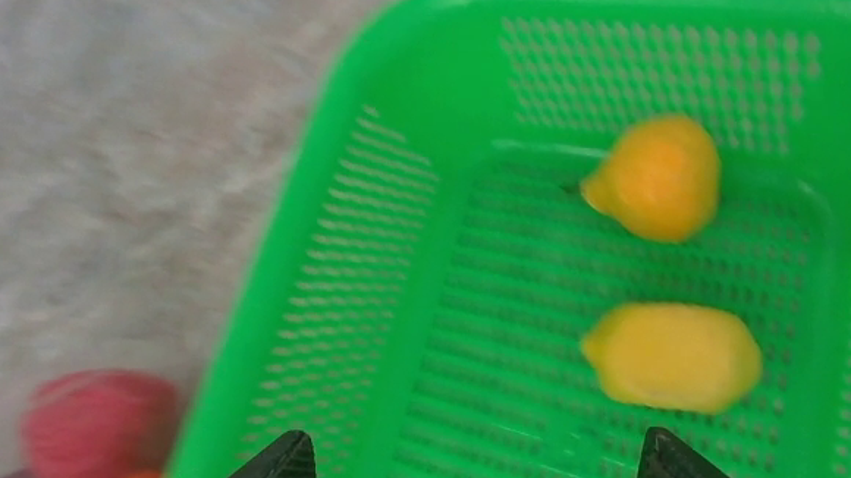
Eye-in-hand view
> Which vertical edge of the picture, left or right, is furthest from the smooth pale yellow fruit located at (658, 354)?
left
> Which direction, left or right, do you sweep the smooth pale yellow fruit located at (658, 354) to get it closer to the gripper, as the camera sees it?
left
